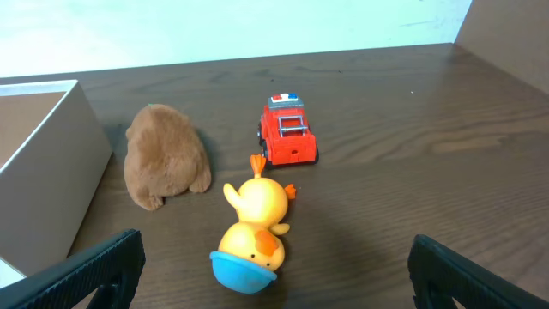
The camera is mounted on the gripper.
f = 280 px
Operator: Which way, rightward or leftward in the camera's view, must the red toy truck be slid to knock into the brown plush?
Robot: leftward
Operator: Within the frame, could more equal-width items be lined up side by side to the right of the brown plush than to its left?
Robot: yes
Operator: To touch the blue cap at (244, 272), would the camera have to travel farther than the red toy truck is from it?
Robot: no
